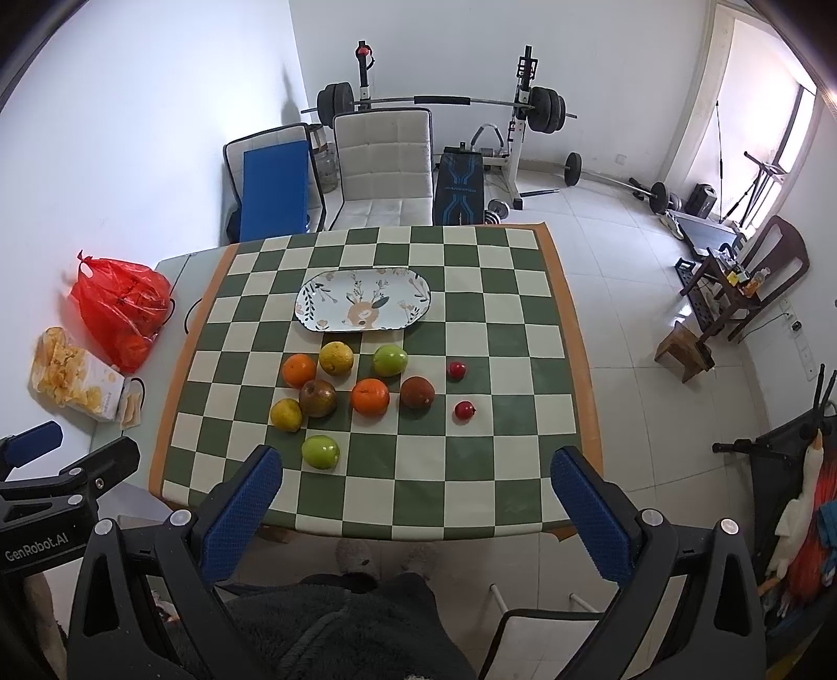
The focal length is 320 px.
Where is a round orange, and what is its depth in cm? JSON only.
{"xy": [370, 395], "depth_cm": 49.8}
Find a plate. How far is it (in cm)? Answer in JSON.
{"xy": [387, 298], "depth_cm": 63.2}
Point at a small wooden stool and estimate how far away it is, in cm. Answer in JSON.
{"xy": [681, 343], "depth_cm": 115.7}
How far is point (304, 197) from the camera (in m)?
1.085
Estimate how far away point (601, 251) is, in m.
1.688
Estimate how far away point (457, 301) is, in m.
0.633
